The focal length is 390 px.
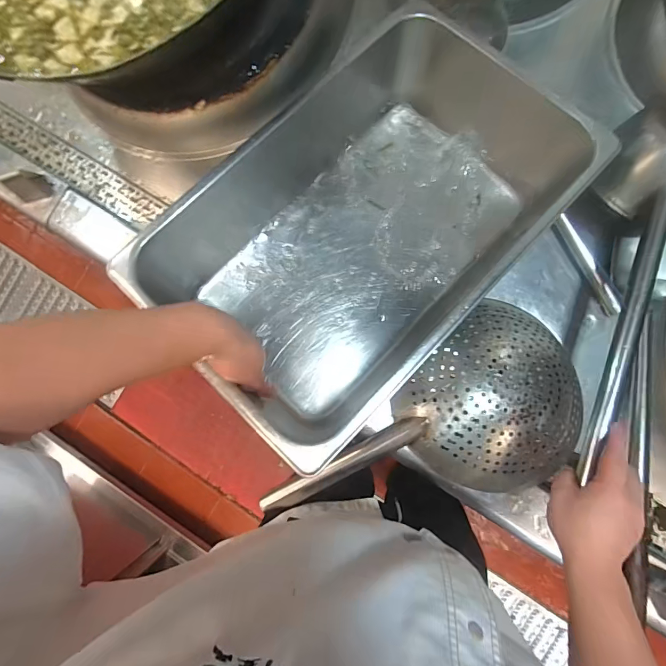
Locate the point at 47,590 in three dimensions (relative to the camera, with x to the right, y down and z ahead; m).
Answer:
(-0.148, 0.133, 0.197)

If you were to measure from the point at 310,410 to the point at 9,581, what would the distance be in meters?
0.367

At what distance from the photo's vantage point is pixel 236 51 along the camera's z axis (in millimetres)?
519

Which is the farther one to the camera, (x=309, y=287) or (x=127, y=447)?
(x=127, y=447)

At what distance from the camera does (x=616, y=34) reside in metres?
0.597

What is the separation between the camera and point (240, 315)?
0.557 metres

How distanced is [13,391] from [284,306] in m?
0.357

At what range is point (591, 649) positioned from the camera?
13.96 inches

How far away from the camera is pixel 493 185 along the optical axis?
57.9 centimetres

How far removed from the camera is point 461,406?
0.477 metres

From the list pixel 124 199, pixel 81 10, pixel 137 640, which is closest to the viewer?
pixel 137 640

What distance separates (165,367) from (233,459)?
1.150m

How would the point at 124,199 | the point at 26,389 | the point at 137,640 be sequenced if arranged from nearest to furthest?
1. the point at 137,640
2. the point at 26,389
3. the point at 124,199

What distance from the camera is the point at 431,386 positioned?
0.496m

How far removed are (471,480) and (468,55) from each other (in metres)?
0.554

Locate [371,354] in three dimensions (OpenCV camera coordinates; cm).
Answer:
(5.4, 2.9, 55.2)

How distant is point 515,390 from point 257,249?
1.327 ft

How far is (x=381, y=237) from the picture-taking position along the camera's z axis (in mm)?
580

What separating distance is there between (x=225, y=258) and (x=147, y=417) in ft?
3.587

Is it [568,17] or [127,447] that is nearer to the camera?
[568,17]

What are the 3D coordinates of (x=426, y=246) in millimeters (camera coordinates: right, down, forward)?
(139, -129, 578)

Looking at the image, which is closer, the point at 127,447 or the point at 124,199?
the point at 124,199

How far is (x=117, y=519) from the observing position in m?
1.203
